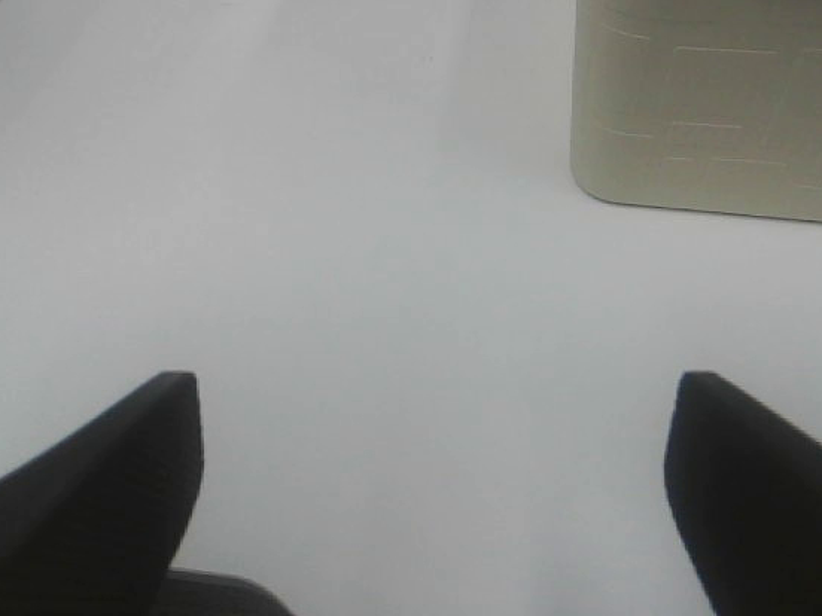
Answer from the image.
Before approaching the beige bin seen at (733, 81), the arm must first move 15 cm right and 1 cm up.
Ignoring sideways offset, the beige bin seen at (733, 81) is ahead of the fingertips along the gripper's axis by 27 cm.
